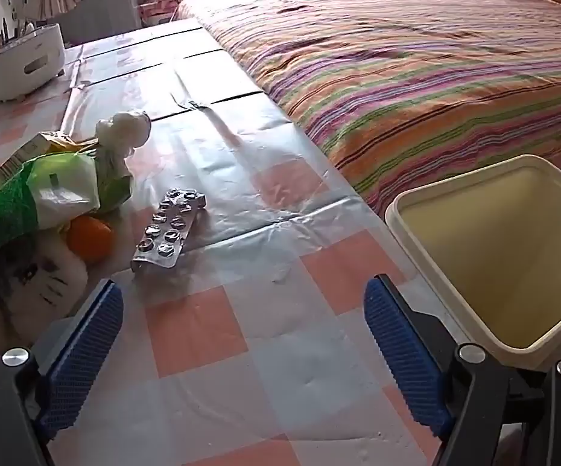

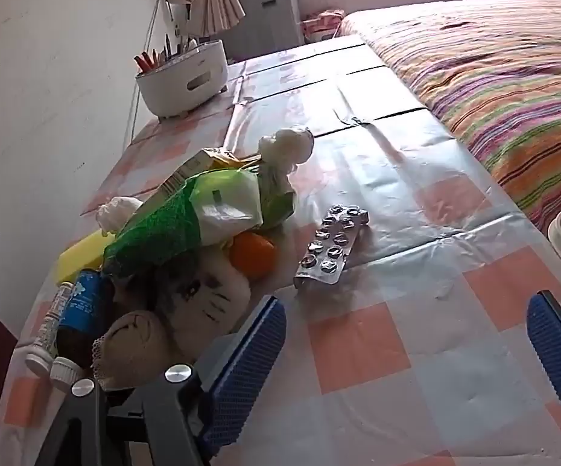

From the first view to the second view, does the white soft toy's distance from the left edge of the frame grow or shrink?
grow
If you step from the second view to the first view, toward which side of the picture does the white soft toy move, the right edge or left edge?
left edge
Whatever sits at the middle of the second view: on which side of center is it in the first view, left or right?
left
